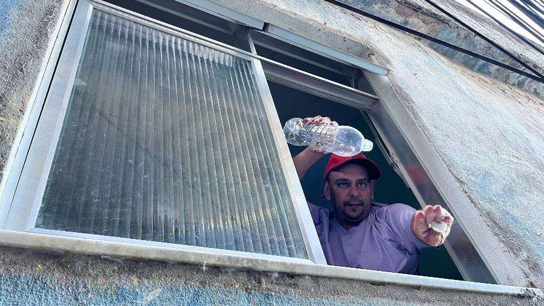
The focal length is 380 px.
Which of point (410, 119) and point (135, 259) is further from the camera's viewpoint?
point (410, 119)

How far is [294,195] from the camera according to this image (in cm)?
146

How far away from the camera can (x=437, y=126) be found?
243 cm

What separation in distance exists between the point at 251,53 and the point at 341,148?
115cm

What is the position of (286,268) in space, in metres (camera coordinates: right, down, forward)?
(0.04, 0.34, 1.12)

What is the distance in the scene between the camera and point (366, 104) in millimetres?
2754

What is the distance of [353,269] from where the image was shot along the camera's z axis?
3.97ft

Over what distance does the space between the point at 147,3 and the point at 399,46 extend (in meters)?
2.15

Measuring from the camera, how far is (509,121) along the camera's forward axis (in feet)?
10.5

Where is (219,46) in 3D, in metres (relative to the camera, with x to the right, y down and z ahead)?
(-0.29, -0.59, 2.12)

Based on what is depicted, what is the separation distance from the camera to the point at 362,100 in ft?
8.92

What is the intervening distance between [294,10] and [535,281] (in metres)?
2.11

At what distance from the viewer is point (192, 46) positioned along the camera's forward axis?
2.03m

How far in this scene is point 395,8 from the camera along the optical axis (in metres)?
3.72

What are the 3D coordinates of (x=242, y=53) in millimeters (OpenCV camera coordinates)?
(-169, -572, 2215)

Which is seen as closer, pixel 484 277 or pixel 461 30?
pixel 484 277

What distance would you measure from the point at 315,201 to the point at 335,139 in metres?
1.37

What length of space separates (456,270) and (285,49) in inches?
90.7

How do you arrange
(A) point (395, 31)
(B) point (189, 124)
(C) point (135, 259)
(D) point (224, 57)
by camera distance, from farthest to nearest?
1. (A) point (395, 31)
2. (D) point (224, 57)
3. (B) point (189, 124)
4. (C) point (135, 259)

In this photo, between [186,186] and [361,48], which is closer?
[186,186]

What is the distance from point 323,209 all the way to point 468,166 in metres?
1.16

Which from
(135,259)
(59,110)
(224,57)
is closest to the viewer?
(135,259)

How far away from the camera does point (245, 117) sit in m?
1.79
